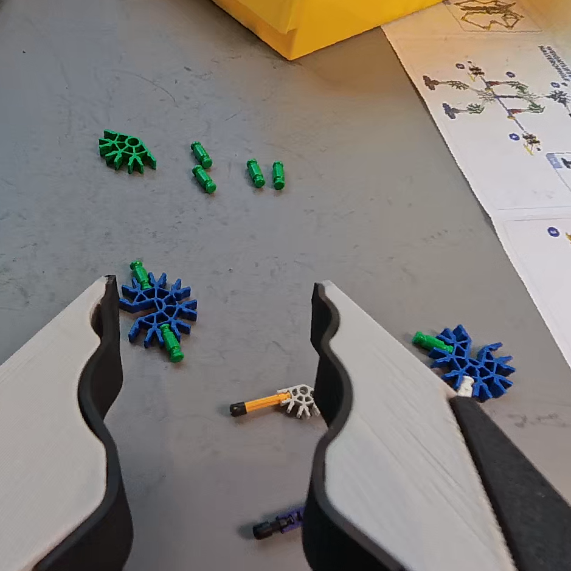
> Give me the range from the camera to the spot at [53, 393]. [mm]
about 86 millimetres
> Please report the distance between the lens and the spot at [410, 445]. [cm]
about 8.3 centimetres
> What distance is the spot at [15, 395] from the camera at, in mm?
about 84 millimetres
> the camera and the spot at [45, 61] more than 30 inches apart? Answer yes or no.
no
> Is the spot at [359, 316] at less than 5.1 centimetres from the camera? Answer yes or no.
no
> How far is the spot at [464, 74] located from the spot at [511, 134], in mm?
about 66 millimetres
